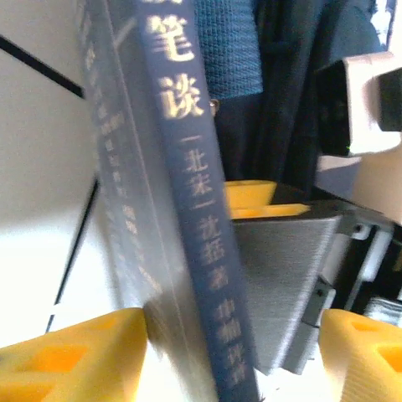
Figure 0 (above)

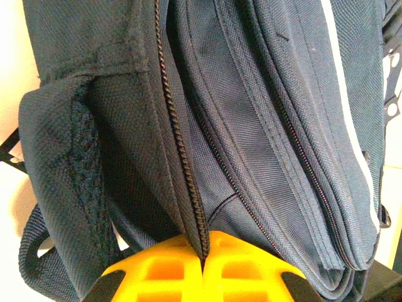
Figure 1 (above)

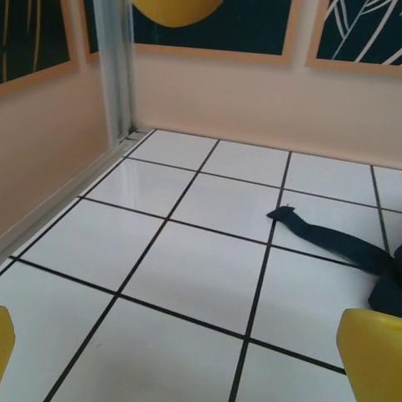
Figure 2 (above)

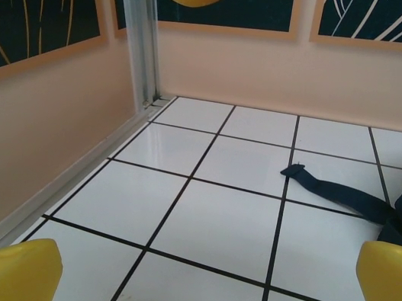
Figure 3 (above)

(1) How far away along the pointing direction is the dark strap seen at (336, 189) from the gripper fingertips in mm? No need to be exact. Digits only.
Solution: 184
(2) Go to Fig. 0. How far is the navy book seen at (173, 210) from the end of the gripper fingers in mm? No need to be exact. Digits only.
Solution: 52
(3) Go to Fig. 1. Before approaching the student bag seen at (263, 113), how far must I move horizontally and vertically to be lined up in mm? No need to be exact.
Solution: right 22 and up 45
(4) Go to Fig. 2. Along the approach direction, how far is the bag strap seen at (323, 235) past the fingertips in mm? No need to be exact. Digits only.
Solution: 189
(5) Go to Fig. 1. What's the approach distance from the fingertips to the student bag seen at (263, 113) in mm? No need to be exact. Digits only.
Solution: 18
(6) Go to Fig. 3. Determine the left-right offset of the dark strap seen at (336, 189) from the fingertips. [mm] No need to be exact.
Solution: right 129
